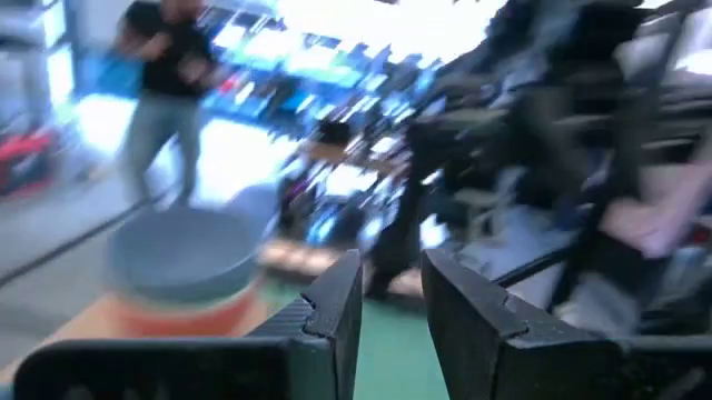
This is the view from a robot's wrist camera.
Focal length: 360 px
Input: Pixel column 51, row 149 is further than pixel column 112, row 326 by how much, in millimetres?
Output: 2186 mm
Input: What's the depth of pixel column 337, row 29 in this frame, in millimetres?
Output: 2995 mm
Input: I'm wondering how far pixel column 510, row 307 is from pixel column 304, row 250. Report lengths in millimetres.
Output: 880 mm
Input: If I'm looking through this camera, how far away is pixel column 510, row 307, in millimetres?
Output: 70 mm
